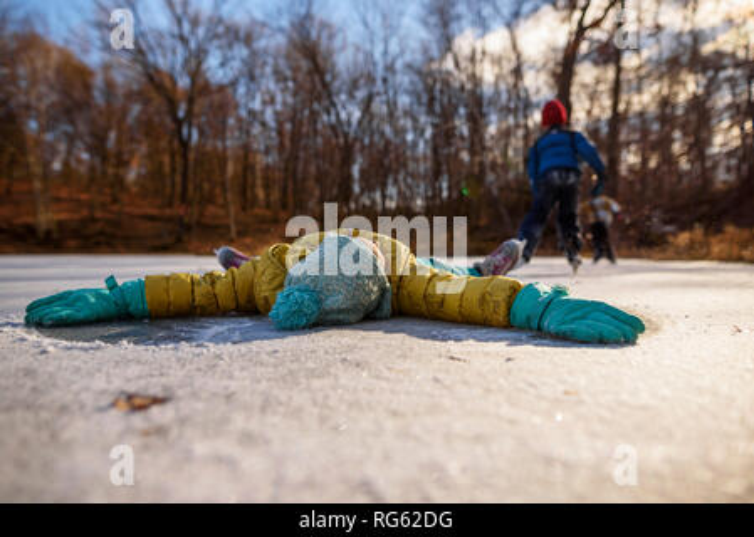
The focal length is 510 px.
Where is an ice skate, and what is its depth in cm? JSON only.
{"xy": [504, 259], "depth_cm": 155.4}
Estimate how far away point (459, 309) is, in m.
1.028
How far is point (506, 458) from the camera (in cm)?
47.9
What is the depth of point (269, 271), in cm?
108.8
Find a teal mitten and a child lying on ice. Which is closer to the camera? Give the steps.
Teal mitten: pixel (571, 316), depth ≈ 86.7 cm
Child lying on ice: pixel (343, 291), depth ≈ 98.3 cm
Comparison: 86.7 < 98.3
Answer: teal mitten
